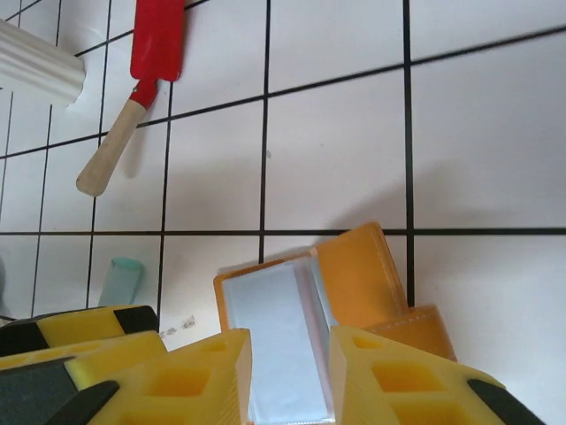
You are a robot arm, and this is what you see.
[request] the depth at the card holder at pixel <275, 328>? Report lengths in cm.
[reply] The camera is 22.1 cm from the card holder at pixel <275, 328>.
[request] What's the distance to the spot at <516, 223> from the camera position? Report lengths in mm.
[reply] Approximately 173 mm.
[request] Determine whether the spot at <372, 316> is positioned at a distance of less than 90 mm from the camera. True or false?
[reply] false
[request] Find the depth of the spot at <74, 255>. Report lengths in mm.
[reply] About 354 mm.
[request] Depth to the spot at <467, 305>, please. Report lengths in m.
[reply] That's 0.180 m.
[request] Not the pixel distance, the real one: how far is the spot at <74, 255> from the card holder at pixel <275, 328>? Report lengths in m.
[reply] My estimate is 0.249 m.
